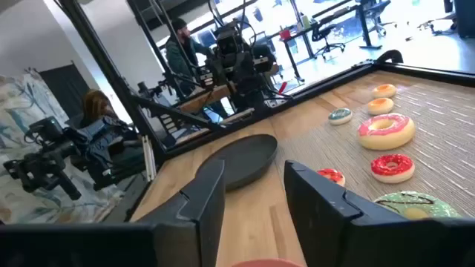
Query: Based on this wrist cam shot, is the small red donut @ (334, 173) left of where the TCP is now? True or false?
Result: False.
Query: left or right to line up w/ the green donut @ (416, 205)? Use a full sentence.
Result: In this image, the green donut @ (416, 205) sits on the gripper's right.
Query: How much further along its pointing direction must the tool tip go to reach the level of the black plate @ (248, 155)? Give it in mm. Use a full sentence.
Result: The black plate @ (248, 155) lies ahead of the gripper tips, along the gripper axis, by 405mm.
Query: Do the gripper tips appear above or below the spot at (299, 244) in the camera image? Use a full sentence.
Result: In the camera image, the gripper tips are above the spot at (299, 244).
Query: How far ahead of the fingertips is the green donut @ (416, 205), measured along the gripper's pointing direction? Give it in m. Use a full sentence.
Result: In the gripper's forward direction, the gap from the tips to the green donut @ (416, 205) measures 0.108m.
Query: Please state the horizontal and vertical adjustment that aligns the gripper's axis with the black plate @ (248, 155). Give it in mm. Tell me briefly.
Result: You'd move 14mm right and 184mm down.
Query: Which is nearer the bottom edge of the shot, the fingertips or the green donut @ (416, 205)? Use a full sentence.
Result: The green donut @ (416, 205) is closer to the bottom edge than the fingertips.
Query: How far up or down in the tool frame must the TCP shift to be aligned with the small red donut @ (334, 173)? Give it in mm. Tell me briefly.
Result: Shift 124mm down.
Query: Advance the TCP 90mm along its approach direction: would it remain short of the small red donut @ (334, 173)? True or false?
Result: True.
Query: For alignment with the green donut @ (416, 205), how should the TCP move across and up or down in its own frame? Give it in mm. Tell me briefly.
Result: Move the gripper 172mm right and 98mm down.
